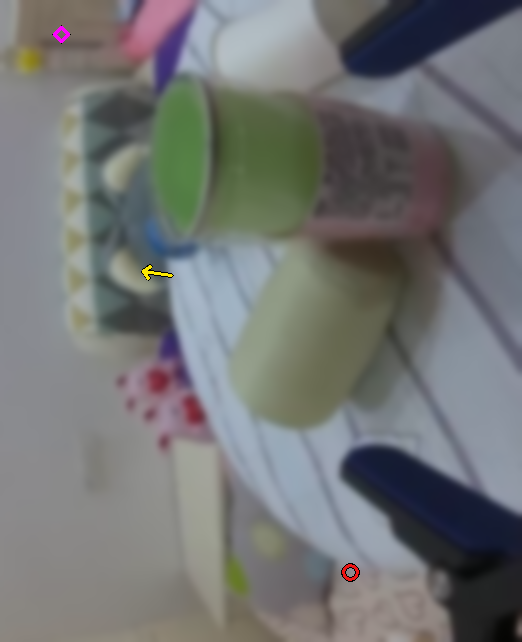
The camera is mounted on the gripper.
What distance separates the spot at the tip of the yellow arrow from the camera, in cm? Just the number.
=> 104.3
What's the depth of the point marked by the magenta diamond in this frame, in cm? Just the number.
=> 103.0
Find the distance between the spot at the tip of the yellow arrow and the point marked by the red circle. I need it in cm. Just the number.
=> 91.0
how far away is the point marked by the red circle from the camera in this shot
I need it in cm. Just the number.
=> 98.0
